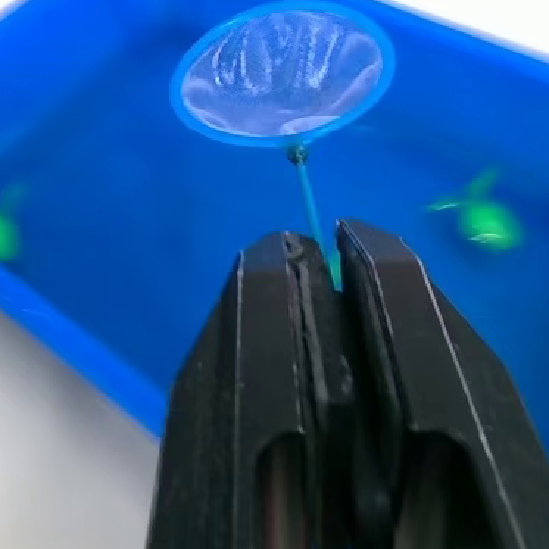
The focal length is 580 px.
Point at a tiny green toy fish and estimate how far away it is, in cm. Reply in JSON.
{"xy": [487, 224], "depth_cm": 22.6}
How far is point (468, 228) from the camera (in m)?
0.228
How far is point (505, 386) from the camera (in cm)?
6.0
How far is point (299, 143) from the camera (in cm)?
18.0
